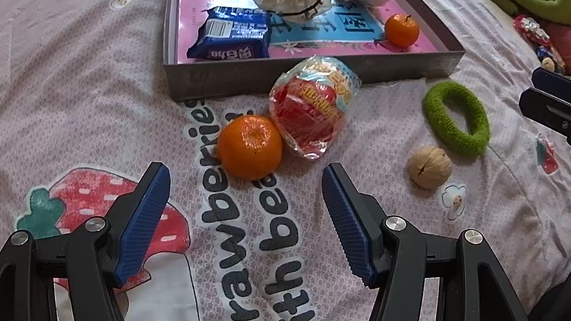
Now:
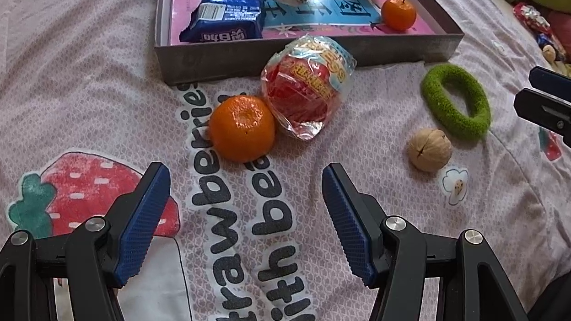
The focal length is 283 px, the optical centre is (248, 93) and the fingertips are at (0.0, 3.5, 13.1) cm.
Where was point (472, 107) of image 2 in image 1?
[472, 124]
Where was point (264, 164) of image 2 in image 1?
[271, 182]
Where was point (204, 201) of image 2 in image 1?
[214, 219]
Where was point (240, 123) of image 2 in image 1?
[249, 143]
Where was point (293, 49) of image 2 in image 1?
[301, 70]
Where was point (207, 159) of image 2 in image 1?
[215, 177]
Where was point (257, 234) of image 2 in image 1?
[264, 250]
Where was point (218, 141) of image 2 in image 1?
[227, 160]
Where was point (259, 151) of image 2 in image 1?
[267, 170]
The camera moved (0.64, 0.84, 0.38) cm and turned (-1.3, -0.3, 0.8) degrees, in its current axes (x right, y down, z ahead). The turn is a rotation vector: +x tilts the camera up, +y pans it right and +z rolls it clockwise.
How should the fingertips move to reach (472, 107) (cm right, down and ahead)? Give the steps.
In image 1: (472, 124)
Lens distortion: too large to triangulate
Depth by eye ~ 19.8 cm
Right of the camera ~ 20.4 cm
Down from the camera ~ 1.2 cm
Offset = (right, down, depth) - fingertips = (20.4, 1.2, 19.8) - (0.0, 3.5, 13.1) = (20.4, -2.3, 6.7) cm
Would closing now pinch that exact spot? no
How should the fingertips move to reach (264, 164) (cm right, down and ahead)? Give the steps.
In image 1: (271, 182)
Lens distortion: too large to triangulate
Depth by eye ~ 17.0 cm
Right of the camera = (x - centre x) * depth / focal length = (264 - 248) * 17.0 / 283 = 1.0 cm
Down from the camera = (y - centre y) * depth / focal length = (164 - 93) * 17.0 / 283 = 4.3 cm
Offset = (right, down, depth) - fingertips = (1.0, 4.3, 17.0) - (0.0, 3.5, 13.1) = (1.0, 0.8, 3.9) cm
Would closing now pinch that exact spot? no
